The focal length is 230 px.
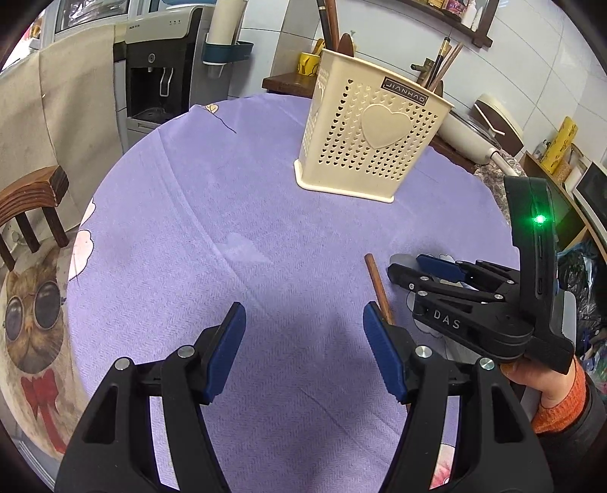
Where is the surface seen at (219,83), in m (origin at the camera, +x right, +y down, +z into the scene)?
(-0.304, -0.586, 0.662)

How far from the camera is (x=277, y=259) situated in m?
0.192

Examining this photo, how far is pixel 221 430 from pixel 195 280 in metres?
0.109

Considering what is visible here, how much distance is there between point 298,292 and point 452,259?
20.9 centimetres

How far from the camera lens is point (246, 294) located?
0.542 feet

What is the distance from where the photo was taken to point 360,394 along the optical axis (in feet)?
0.444

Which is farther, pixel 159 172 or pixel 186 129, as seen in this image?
pixel 186 129

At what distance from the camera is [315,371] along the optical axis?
14.1 cm

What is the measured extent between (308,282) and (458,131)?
74.9 centimetres

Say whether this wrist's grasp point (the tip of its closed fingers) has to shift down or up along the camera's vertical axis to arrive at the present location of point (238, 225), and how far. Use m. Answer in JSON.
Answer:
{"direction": "up", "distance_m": 0.052}

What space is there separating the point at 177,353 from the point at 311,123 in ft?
0.774

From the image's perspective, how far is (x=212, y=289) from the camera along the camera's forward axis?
0.160m

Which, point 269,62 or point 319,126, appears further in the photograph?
point 269,62

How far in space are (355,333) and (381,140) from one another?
0.188 metres

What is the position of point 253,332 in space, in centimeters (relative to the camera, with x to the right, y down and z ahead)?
(-3.4, 5.9, 14.9)

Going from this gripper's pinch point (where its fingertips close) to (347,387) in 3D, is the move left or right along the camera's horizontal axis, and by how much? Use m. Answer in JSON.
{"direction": "right", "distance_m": 0.031}

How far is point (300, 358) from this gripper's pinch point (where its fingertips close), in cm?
4.4

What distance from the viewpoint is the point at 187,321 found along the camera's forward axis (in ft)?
0.459

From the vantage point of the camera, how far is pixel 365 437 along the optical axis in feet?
0.376

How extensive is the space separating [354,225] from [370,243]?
0.027 m

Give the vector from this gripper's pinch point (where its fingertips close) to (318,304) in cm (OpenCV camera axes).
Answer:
(1.2, 1.1, 4.4)

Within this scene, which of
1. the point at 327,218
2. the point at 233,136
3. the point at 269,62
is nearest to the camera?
the point at 327,218

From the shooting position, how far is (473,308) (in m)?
0.118

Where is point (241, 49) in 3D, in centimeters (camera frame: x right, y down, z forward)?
(-19.1, -59.9, 51.0)

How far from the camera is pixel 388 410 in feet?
0.427

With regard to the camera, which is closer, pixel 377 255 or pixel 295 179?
pixel 377 255

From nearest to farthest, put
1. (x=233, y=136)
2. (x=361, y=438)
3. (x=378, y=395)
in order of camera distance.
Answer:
(x=361, y=438)
(x=378, y=395)
(x=233, y=136)
